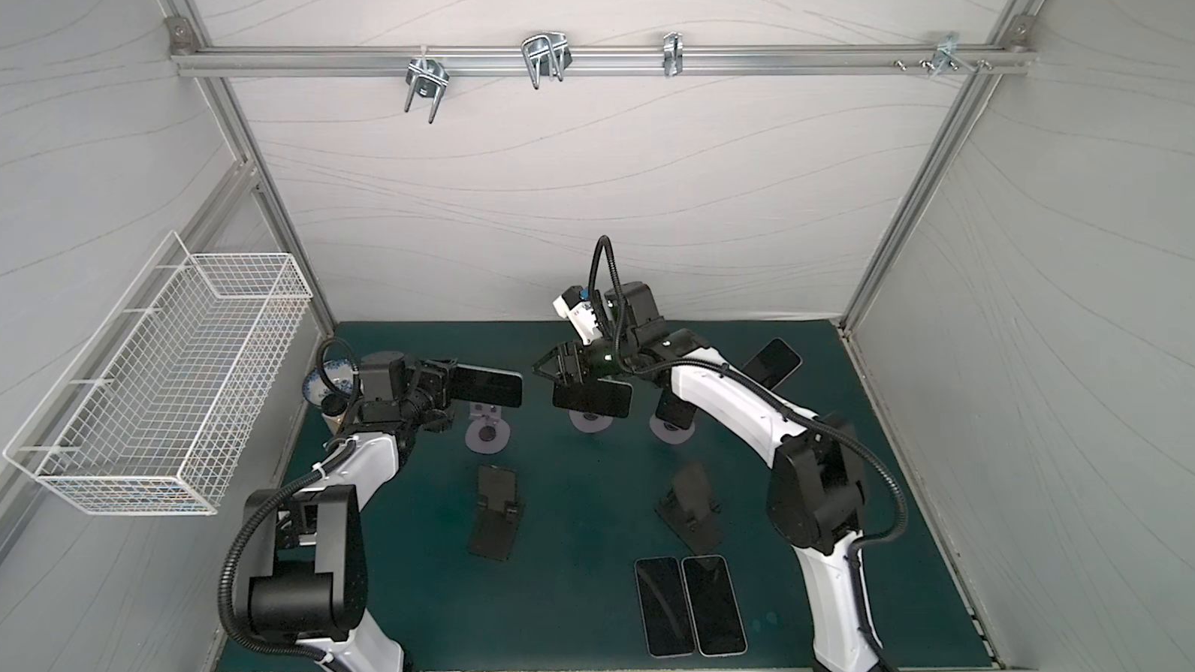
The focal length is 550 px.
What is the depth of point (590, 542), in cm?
92.2
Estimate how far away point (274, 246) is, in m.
1.066
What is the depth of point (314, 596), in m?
0.465
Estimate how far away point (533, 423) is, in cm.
107.2
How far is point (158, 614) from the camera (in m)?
0.747
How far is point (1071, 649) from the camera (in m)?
0.742
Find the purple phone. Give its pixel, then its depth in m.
(655, 583), 1.208 m
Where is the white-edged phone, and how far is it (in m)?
(719, 628), 0.825 m
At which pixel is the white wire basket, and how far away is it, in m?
(158, 408), 0.699 m
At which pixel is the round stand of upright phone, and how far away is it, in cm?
(670, 432), 104.9 cm
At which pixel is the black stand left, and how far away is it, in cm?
(493, 523), 92.4 cm
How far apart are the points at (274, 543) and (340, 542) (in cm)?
5.6
